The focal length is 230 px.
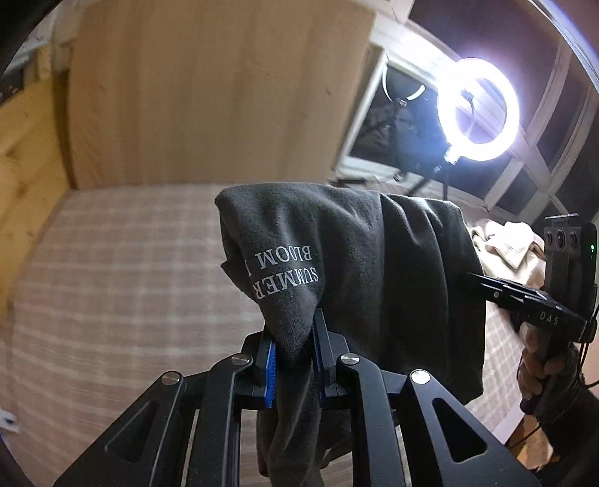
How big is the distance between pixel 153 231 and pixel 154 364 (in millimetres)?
201

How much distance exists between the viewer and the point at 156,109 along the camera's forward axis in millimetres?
284

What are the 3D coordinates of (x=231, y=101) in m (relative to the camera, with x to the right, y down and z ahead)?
(-0.109, -0.254, 0.314)

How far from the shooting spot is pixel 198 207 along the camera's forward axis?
36.3 centimetres

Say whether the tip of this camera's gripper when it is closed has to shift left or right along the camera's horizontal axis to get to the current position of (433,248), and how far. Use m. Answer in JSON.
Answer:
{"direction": "right", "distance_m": 0.090}

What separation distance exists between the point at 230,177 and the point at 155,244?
0.196 m

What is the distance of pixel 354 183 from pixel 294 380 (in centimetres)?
51.1

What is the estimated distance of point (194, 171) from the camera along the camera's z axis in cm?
38.8

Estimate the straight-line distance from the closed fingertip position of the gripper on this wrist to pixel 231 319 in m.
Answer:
0.160

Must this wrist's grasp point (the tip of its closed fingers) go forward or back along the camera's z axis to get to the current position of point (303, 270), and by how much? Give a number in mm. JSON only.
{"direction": "back", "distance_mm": 32}

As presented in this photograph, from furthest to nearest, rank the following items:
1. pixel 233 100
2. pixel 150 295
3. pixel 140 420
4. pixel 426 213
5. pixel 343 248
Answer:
1. pixel 233 100
2. pixel 150 295
3. pixel 426 213
4. pixel 343 248
5. pixel 140 420

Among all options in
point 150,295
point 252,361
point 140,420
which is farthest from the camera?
point 150,295

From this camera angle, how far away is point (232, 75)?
0.283 meters

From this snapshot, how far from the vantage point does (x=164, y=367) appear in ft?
0.667

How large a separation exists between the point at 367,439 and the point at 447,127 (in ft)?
1.833

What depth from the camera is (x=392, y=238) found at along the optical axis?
0.129m

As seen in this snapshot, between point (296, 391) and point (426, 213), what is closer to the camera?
point (296, 391)

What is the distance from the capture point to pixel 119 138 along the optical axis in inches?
11.50

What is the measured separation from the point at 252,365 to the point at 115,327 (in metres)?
0.251

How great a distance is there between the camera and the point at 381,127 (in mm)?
513

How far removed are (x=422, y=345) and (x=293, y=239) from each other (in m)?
0.112

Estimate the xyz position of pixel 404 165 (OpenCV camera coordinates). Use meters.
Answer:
(0.321, -0.264, 0.605)

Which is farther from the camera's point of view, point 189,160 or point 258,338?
point 189,160

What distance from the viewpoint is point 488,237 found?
1.548ft

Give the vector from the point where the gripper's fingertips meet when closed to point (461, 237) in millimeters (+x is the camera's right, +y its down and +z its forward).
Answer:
(130, -48, 18)

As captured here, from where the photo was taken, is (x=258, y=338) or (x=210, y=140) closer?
(x=258, y=338)

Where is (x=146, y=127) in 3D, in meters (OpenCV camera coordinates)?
(-0.264, -0.223, 0.300)
